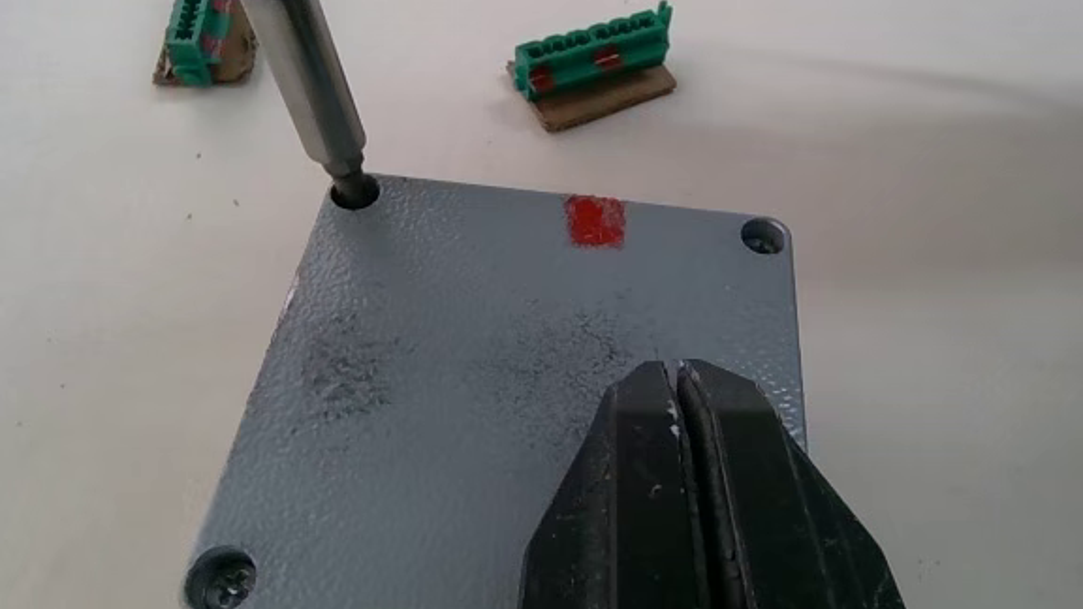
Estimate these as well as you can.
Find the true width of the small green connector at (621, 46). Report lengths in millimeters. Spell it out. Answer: twelve millimetres
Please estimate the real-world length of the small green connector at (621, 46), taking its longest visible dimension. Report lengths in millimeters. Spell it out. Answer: forty-two millimetres
